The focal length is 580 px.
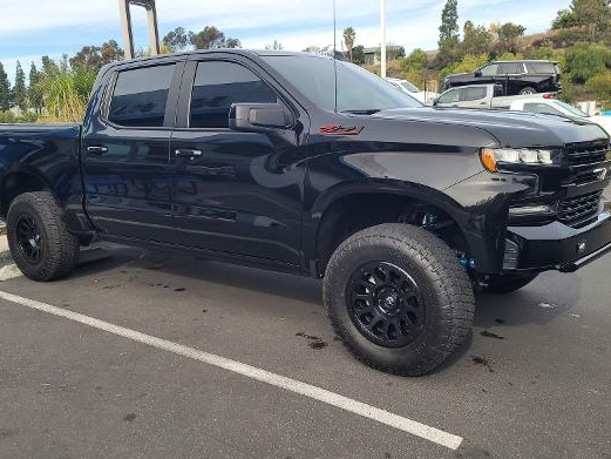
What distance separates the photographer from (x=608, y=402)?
308cm

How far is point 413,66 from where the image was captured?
62513mm

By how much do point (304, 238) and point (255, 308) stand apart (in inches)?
44.1

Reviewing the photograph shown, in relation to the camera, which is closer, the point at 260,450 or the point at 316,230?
the point at 260,450

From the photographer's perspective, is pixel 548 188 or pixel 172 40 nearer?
pixel 548 188

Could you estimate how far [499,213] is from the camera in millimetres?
3033

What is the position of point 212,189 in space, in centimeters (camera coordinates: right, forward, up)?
(-64, 401, 28)

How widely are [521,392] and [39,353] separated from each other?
9.69 ft

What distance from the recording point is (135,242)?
4.72 metres

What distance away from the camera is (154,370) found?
11.5 ft

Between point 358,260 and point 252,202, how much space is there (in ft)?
2.92

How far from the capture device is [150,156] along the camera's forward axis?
429cm

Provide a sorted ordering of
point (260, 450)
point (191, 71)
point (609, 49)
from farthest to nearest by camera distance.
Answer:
point (609, 49), point (191, 71), point (260, 450)

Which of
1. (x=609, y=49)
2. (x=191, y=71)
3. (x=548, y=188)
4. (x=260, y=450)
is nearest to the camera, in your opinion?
(x=260, y=450)

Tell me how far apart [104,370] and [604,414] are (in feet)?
9.08

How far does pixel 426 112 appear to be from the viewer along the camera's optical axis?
12.2ft

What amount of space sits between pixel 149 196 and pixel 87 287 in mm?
1394

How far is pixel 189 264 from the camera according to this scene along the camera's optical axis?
5.92m

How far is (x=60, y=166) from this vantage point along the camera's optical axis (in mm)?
4946

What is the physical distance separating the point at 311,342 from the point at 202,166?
1.42 m

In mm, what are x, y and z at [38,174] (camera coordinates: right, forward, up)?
(-2374, 5110, 490)

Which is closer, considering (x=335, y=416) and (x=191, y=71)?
(x=335, y=416)

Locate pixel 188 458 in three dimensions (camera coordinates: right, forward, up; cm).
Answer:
(-52, 260, -102)
